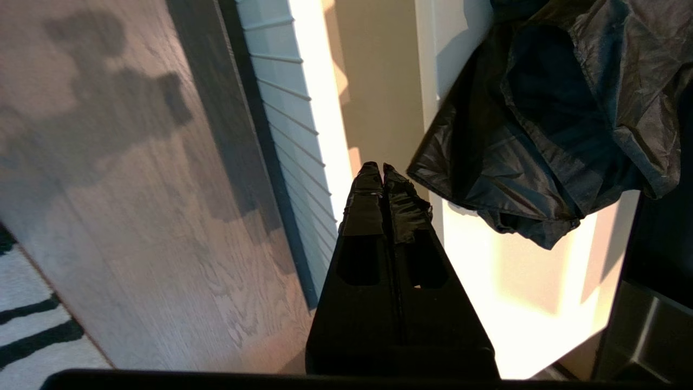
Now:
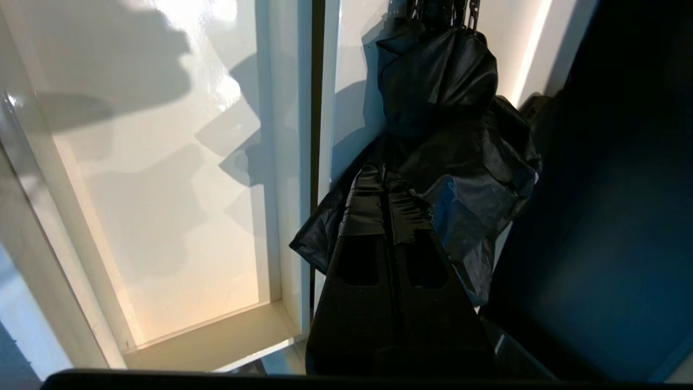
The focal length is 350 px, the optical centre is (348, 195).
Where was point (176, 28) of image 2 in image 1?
out of view
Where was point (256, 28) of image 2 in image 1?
out of view
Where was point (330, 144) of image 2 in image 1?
[433, 53]
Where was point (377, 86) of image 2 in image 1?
out of view
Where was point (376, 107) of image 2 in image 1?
[477, 1]
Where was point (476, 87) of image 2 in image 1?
out of view
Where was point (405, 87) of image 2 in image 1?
out of view
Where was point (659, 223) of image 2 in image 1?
out of view
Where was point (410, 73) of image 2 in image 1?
out of view
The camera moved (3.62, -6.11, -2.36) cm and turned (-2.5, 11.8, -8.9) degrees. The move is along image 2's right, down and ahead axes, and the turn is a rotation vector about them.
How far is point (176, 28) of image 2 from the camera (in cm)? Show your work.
Match in image 1: out of view, so can't triangulate
Depth by eye ≈ 27.0 cm
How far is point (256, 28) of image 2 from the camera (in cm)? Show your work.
Match in image 1: out of view, so can't triangulate
Depth by eye ≈ 29.7 cm
